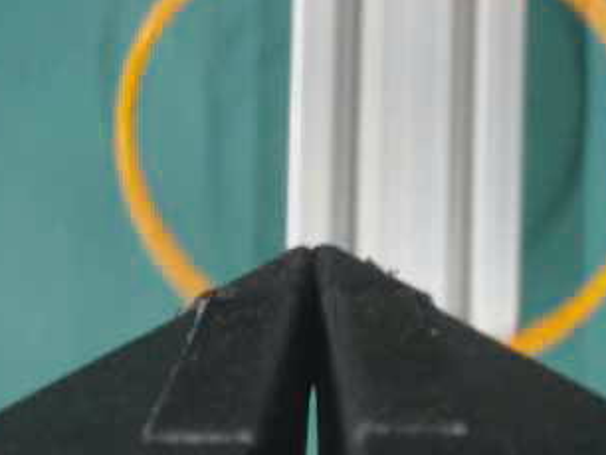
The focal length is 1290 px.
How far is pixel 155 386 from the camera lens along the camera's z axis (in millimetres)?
93

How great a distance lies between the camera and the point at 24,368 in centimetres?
36.0

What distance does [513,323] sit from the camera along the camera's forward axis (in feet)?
1.104

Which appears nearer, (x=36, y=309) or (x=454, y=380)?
(x=454, y=380)

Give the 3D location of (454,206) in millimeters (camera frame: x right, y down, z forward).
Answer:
(39, -5, 334)

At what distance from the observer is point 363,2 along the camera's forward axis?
13.00 inches

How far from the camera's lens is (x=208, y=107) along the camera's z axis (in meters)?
0.356

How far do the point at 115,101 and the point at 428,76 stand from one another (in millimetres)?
88

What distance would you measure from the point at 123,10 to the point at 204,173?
0.050 m

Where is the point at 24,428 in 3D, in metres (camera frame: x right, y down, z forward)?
(-0.019, 0.013, 0.086)

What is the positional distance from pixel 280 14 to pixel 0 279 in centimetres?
10.7

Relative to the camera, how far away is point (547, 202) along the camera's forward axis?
0.360 metres

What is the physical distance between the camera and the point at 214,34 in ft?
1.166

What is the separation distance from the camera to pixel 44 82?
0.355 metres

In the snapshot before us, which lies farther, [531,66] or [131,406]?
[531,66]

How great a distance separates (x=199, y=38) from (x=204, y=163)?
3.5 cm

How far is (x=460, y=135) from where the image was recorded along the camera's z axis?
33.2 cm

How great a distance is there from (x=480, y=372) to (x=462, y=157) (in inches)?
9.44

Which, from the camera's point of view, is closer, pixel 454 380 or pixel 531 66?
pixel 454 380

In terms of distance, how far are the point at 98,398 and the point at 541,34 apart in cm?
28.6

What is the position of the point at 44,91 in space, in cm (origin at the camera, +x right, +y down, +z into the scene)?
(-7.1, -3.7, 35.6)
